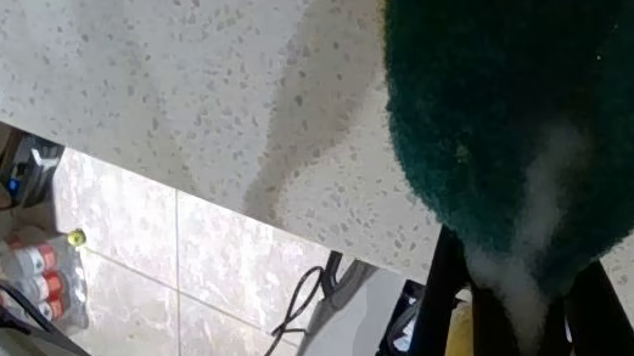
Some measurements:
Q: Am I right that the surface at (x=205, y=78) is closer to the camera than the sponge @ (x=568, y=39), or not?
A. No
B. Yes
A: A
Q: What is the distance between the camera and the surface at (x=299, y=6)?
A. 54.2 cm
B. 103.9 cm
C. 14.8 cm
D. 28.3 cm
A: D
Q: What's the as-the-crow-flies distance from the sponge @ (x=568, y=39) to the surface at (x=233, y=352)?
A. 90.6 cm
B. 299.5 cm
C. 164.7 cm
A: C
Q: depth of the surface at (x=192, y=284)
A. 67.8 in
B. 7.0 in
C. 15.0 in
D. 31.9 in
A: A
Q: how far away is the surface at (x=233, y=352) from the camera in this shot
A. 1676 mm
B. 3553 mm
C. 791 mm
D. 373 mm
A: A
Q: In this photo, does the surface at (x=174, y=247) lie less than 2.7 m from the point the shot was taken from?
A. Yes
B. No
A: A
